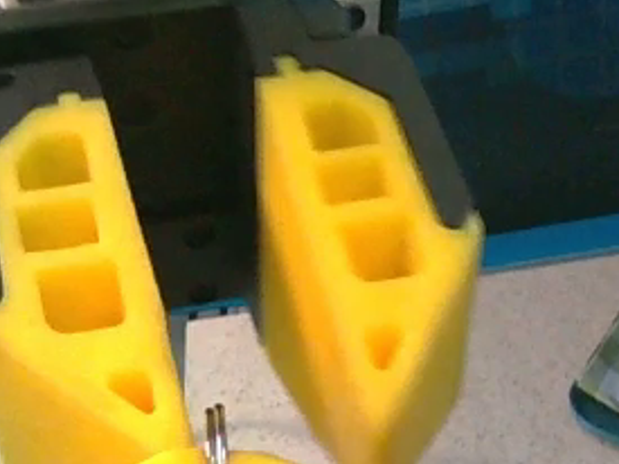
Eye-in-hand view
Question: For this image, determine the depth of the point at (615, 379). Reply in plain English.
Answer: It's about 66.1cm away.

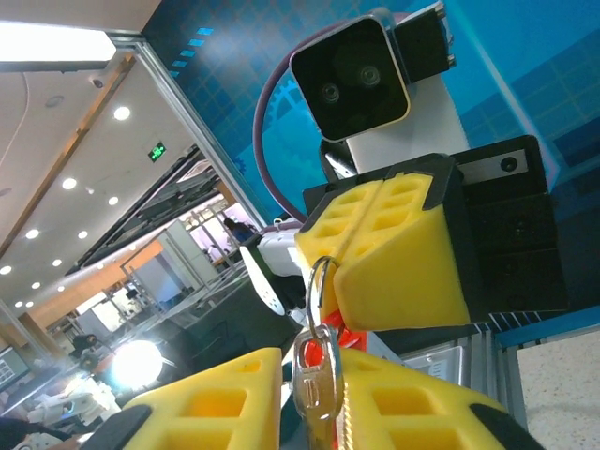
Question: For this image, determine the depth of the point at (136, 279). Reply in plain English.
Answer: It's about 476.1cm away.

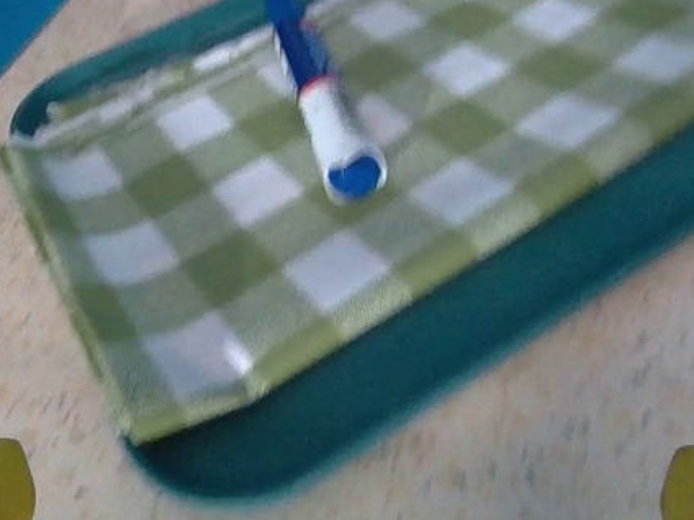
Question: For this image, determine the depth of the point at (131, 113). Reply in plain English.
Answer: It's about 25.8cm away.

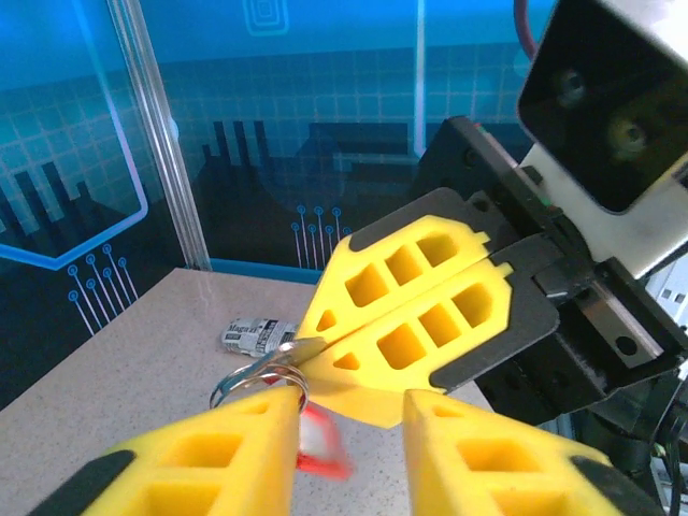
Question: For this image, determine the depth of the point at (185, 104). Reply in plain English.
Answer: It's about 78.2cm away.

